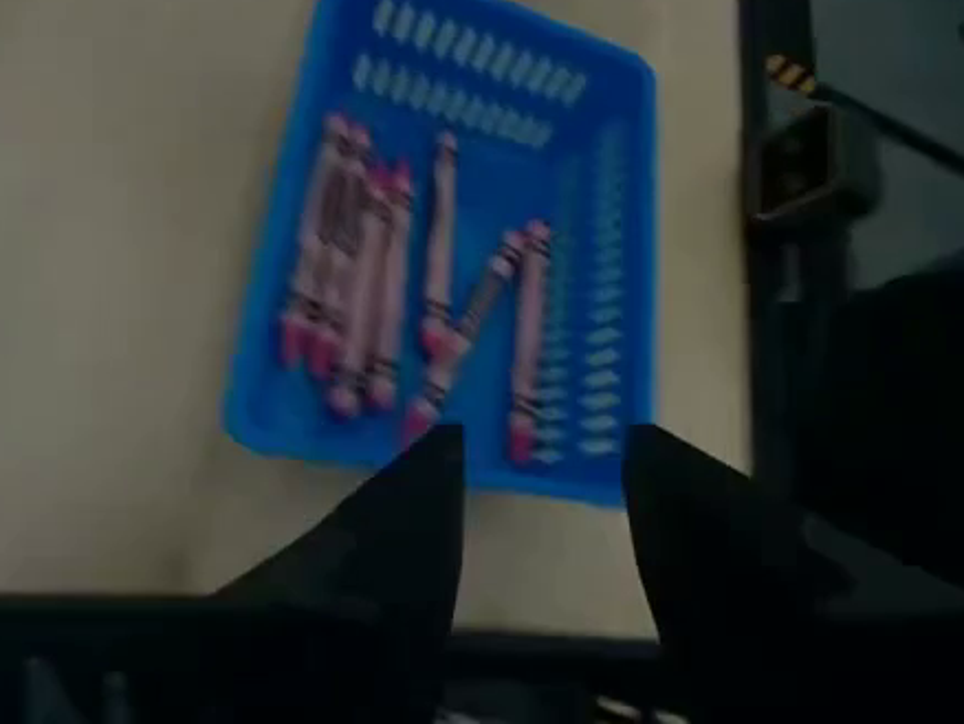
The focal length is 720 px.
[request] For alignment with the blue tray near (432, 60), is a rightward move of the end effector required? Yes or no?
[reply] No.
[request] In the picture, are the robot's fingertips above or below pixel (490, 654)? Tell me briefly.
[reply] The robot's fingertips appear above pixel (490, 654) in the picture.
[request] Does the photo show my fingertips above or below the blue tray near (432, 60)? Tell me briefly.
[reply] In the photo, the fingertips are below the blue tray near (432, 60).
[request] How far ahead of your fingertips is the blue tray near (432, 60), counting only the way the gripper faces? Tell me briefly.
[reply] The approach-axis offset between the TCP and the blue tray near (432, 60) is 0.163 metres.
